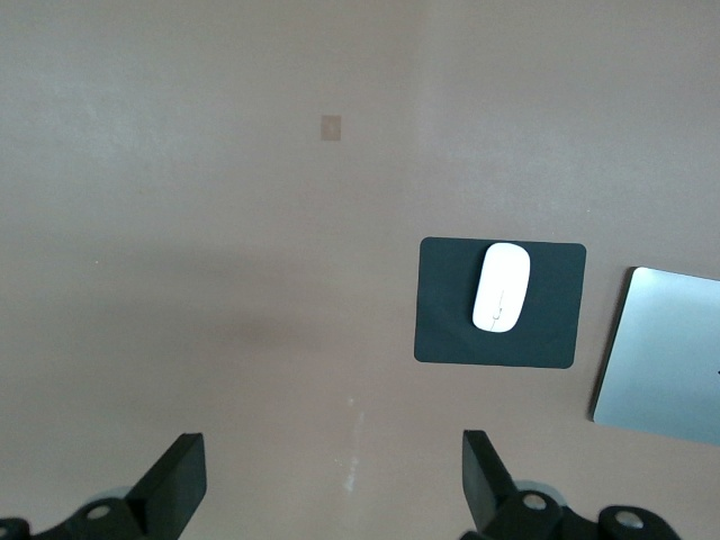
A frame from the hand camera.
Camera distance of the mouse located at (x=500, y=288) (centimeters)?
53.7

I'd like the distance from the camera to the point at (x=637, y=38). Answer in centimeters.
50.4

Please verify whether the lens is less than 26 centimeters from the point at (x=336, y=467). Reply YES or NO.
NO.

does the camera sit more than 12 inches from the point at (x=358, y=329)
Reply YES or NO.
YES.

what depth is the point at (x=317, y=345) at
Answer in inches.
22.5

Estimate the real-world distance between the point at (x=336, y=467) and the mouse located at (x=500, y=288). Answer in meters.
0.327

